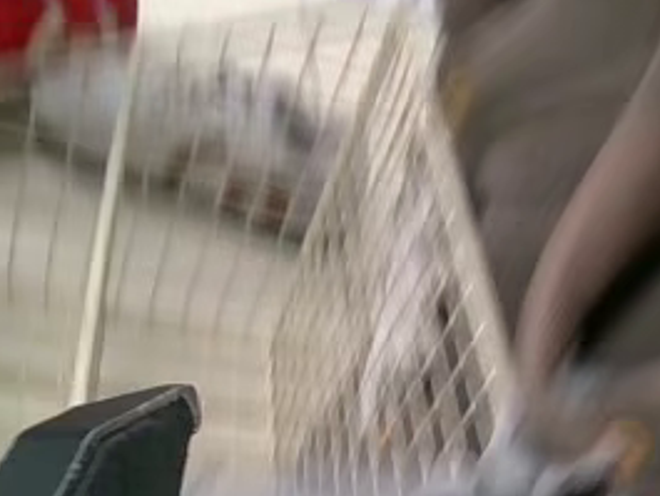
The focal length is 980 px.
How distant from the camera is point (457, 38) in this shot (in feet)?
0.775

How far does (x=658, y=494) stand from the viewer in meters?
0.136

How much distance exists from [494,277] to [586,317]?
0.068 meters

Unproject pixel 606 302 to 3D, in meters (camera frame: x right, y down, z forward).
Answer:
(0.046, 0.009, 0.156)

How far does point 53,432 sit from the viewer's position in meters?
0.081

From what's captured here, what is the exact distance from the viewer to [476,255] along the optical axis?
20.5 cm

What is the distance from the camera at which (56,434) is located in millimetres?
81

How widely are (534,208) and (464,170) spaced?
21 mm

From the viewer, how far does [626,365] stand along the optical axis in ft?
0.481

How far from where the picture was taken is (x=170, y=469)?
95 millimetres

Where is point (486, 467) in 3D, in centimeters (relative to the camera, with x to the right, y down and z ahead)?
(2.6, 3.6, 15.7)

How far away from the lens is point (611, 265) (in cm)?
15.3

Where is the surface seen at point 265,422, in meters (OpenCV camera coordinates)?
(-0.025, 0.068, 0.379)

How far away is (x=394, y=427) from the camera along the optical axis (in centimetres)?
23.5

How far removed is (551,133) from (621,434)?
0.082 m
